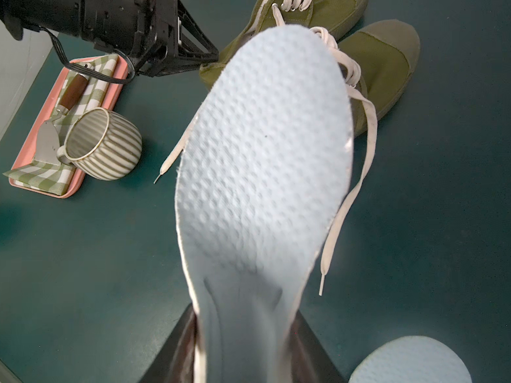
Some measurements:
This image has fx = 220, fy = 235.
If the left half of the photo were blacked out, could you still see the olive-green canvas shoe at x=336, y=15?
yes

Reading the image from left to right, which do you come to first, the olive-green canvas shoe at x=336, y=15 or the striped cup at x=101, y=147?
the striped cup

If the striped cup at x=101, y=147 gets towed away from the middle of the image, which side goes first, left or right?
left

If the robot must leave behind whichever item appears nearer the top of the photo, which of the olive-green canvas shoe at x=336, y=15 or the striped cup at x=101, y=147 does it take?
the striped cup

